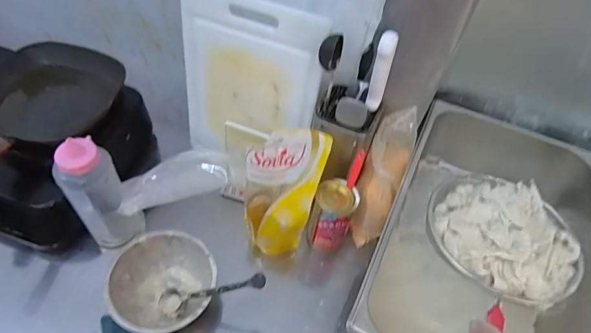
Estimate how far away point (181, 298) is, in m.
0.625
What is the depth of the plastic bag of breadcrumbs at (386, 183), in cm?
71.8
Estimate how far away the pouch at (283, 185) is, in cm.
68.7
